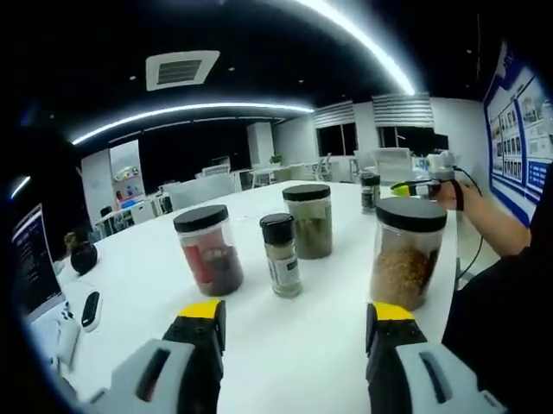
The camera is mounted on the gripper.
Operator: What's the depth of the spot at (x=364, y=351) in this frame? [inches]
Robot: It's roughly 5.3 in from the lens.
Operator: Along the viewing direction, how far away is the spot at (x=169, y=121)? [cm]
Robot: It's 343.2 cm away.
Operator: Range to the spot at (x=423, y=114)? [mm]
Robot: That's 2693 mm.
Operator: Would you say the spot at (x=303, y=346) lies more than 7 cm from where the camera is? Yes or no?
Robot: Yes.
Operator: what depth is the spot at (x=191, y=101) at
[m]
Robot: The camera is 2.630 m from the spot at (x=191, y=101).
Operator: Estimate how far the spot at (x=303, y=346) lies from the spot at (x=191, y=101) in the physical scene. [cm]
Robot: ~404.7 cm
